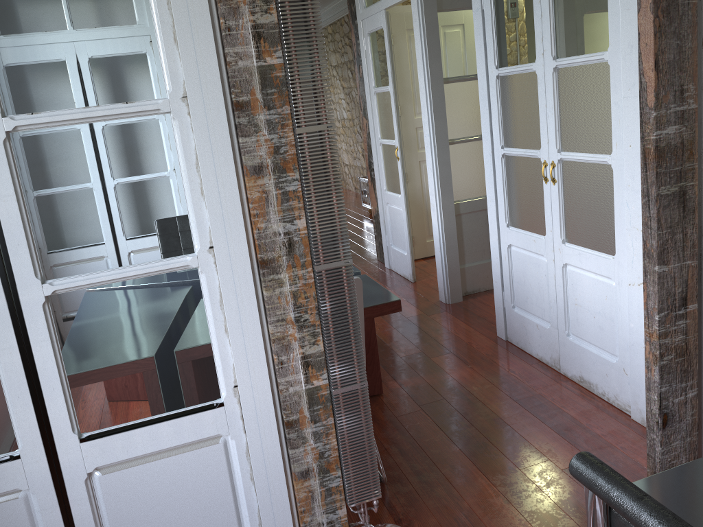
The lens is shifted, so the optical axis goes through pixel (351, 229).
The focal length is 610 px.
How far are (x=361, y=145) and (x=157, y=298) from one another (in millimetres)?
8091

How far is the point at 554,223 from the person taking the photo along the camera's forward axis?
3.05 meters

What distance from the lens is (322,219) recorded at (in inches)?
68.8

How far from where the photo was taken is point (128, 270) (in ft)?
5.44

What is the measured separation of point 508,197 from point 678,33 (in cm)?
158

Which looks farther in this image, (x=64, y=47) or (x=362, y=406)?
(x=362, y=406)

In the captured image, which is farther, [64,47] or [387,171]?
[387,171]

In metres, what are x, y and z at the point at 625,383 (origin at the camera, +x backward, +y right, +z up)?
(-2.75, 1.24, -0.70)

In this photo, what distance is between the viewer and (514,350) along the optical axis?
11.7ft

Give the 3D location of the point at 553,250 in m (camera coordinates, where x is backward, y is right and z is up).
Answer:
(-3.09, 1.03, -0.11)

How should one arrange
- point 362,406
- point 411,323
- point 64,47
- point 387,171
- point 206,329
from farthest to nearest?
point 387,171, point 411,323, point 362,406, point 206,329, point 64,47

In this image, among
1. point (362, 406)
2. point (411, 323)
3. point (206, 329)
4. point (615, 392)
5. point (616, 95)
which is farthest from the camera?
point (411, 323)

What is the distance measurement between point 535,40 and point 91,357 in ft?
7.85

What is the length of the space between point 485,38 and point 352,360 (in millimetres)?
2204

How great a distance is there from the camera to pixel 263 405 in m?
1.82

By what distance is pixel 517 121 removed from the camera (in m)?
3.22

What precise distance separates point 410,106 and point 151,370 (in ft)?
13.6

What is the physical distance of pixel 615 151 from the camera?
255 centimetres

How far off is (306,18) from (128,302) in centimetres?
93

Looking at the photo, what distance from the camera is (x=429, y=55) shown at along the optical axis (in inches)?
161

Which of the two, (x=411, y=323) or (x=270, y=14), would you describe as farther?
(x=411, y=323)

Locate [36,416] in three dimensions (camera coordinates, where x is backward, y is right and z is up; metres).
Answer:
(-1.64, -0.85, -0.50)

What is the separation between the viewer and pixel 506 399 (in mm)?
3044
